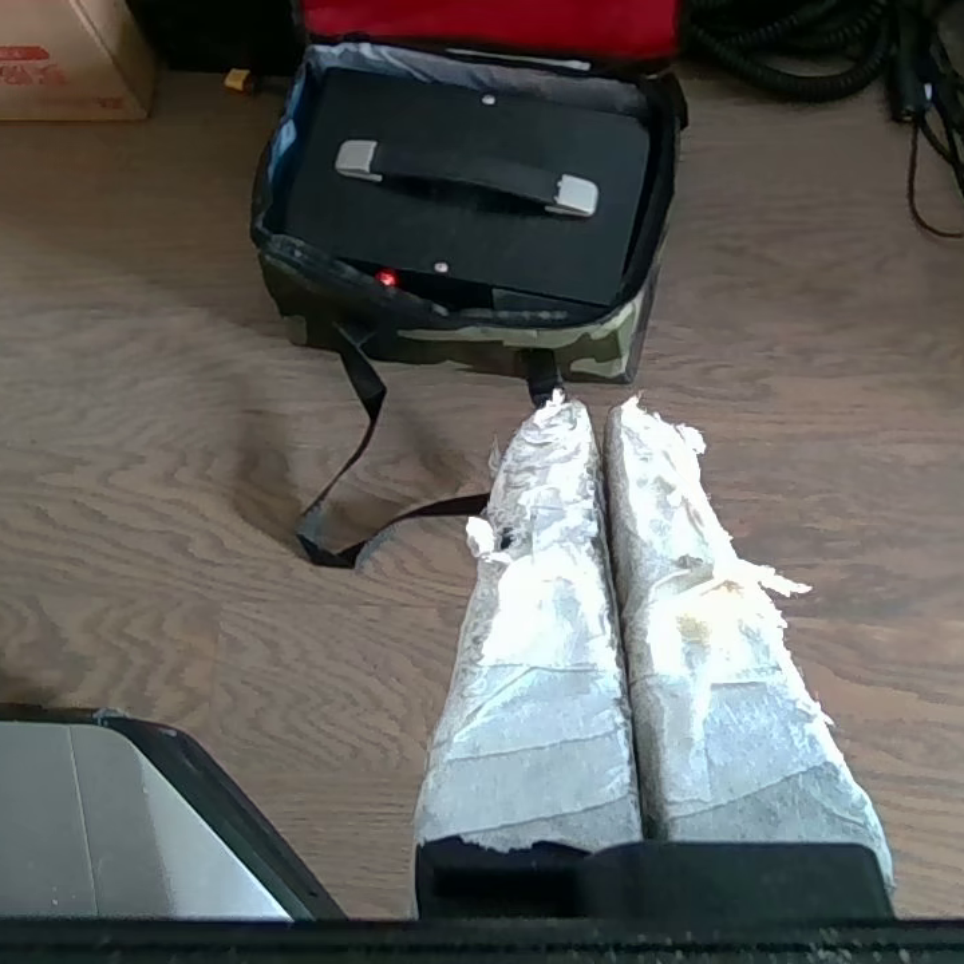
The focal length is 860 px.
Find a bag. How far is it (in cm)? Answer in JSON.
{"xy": [474, 142], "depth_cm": 65.0}
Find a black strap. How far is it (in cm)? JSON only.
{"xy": [350, 346], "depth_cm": 63.5}
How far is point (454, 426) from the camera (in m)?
0.739
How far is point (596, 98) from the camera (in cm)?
66.7
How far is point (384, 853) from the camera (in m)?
0.646
